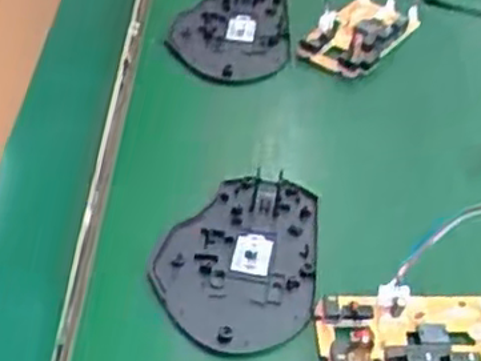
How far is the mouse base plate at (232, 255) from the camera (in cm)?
39.9
